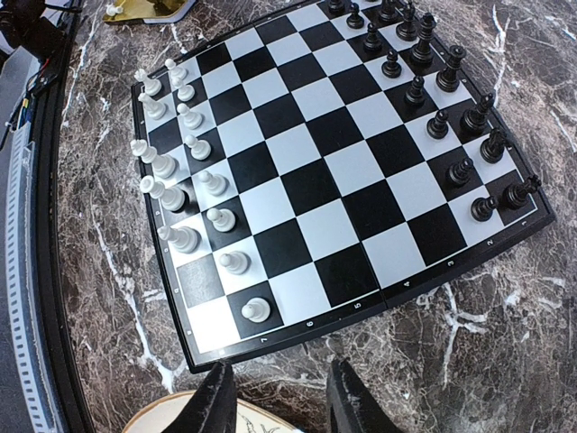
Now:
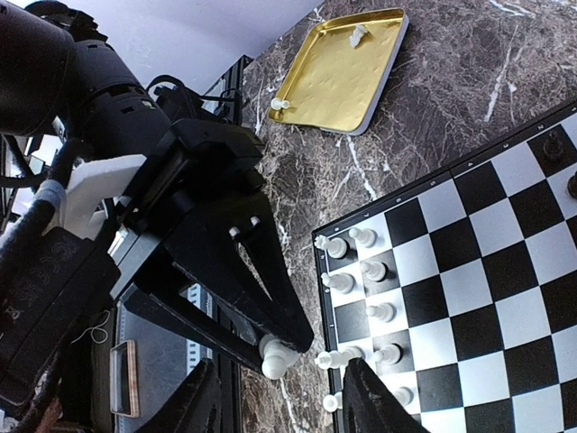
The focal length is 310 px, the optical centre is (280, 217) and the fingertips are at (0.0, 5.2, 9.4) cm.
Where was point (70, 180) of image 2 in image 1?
out of view
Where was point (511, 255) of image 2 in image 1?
[302, 62]
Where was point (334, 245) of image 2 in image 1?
[151, 82]
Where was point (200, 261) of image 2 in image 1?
out of view
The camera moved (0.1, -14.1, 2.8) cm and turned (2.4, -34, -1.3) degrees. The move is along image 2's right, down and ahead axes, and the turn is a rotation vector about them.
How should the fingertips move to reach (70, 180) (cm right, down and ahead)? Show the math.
Same point in image 1: out of view, so can't triangulate
Depth by eye ≈ 7.9 cm
Right of the camera ≈ -6.3 cm
Down from the camera ≈ -1.1 cm
Offset = (right, down, depth) - fingertips = (-6.3, -1.1, 7.9) - (0.0, 5.2, 9.4) = (-6.3, -6.3, -1.5) cm
If I closed now, would that point be between the fingertips? no
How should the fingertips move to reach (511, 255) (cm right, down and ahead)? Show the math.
Same point in image 1: (302, 62)
Lens distortion: too large to triangulate
Depth by eye ≈ 15.9 cm
Right of the camera ≈ 14.8 cm
Down from the camera ≈ 2.4 cm
Offset = (right, down, depth) - fingertips = (14.8, 2.4, 15.9) - (0.0, 5.2, 9.4) = (14.8, -2.8, 6.5) cm
If I closed now, would that point be between the fingertips? no
